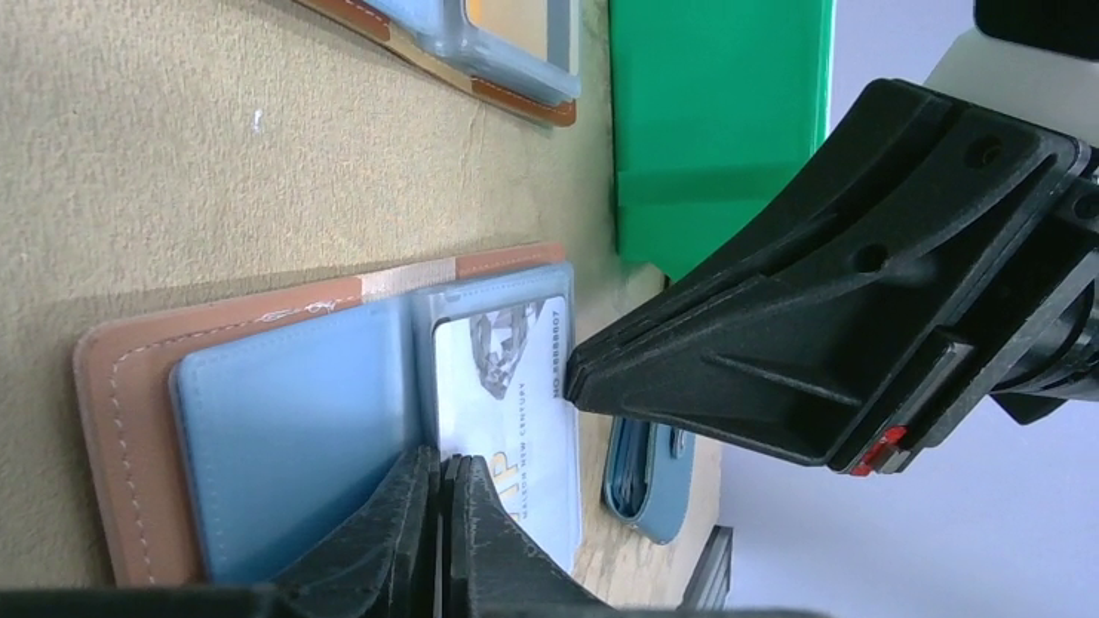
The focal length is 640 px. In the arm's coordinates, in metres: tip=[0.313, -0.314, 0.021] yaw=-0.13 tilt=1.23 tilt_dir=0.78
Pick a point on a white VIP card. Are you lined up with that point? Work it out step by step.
White VIP card: pixel (503, 408)
Going straight down, the gripper lands at: (402, 461)
Offset right in the picture ≈ 0.018 m
Offset up in the picture ≈ 0.012 m
Picture right, in the arm's axes = (cos(yaw), sin(yaw)) = (cos(-0.13), sin(-0.13)) = (0.992, -0.130)
Picture up, in the arm's axes = (-sin(yaw), cos(yaw)) = (0.130, 0.992)
Move = offset right * picture right + offset up * picture up = 0.018 * (0.992, -0.130) + 0.012 * (0.130, 0.992) = (0.019, 0.010) m
Target = tip + move = (0.313, -0.314) + (0.019, 0.010) = (0.332, -0.304) m
Length of the move = sqrt(0.019^2 + 0.010^2) = 0.021 m
Lined up (within 0.02 m)? 0.021 >= 0.02, so no
